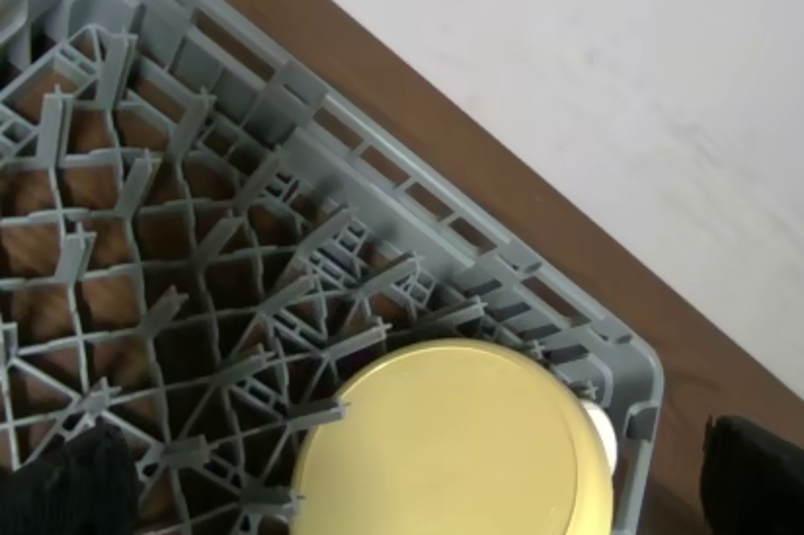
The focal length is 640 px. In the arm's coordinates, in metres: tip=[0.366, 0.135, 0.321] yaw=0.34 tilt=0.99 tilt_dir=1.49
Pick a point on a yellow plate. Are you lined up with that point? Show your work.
Yellow plate: at (451, 483)
Where the gripper would land if lowered straight down: (99, 488)
Error right in the picture ≈ 0.157 m
Error up in the picture ≈ 0.004 m
Picture right, in the arm's axes = (cos(yaw), sin(yaw)) = (cos(0.34), sin(0.34)) = (0.943, 0.333)
Picture up, in the arm's axes = (-sin(yaw), cos(yaw)) = (-0.333, 0.943)
Move = error right · picture right + error up · picture up = 0.157 · (0.943, 0.333) + 0.004 · (-0.333, 0.943) = (0.147, 0.056) m
New position = tip + move = (0.366, 0.135) + (0.147, 0.056) = (0.513, 0.191) m
Length of the move = √(0.147² + 0.056²) = 0.157 m
Lined up (within 0.02 m)? 0.157 ≥ 0.02, so no
